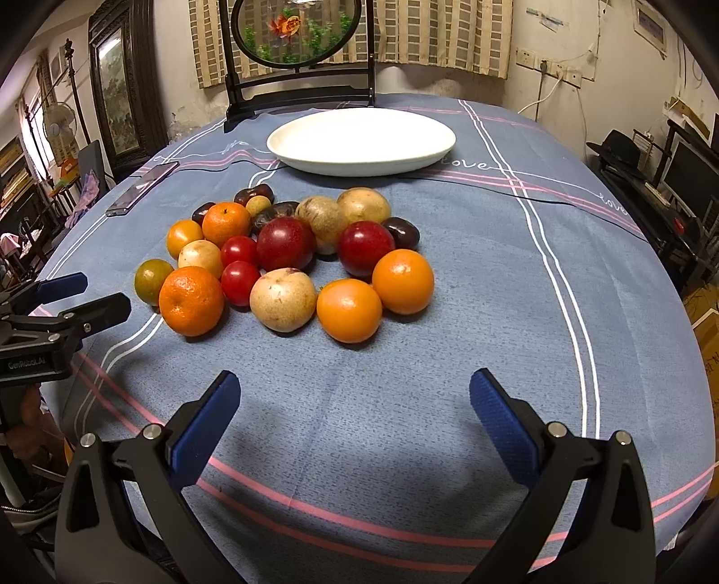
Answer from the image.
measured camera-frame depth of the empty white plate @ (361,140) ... 36.1 cm
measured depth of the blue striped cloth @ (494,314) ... 16.4 cm
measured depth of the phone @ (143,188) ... 33.8 cm
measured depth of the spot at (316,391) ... 13.8 cm
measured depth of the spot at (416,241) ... 19.7 cm
